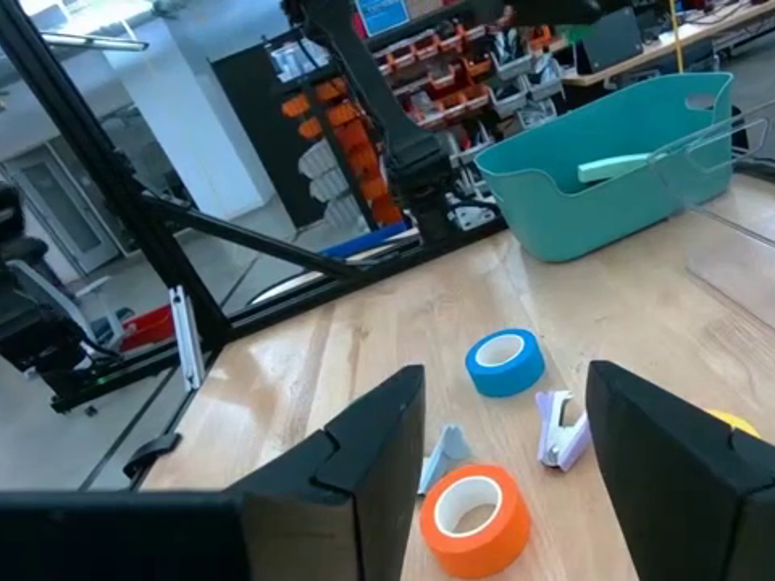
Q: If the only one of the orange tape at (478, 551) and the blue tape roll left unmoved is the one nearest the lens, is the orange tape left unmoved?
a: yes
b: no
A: a
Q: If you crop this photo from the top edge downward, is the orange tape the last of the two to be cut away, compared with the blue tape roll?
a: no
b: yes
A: b
